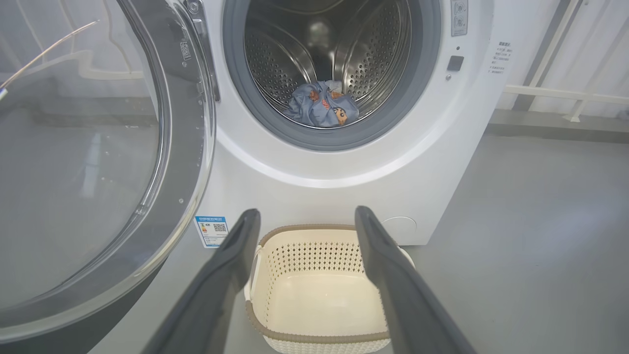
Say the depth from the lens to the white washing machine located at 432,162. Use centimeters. It's roughly 46.2 centimeters from the lens.
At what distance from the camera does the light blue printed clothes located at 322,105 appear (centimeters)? Close to 49.4 centimeters.
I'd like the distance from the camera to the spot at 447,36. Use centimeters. Its depth is about 35.1 centimeters.
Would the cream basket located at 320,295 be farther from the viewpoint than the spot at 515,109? no
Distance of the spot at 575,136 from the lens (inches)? The camera is 48.5 inches from the spot at 575,136.
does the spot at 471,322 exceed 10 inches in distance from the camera yes
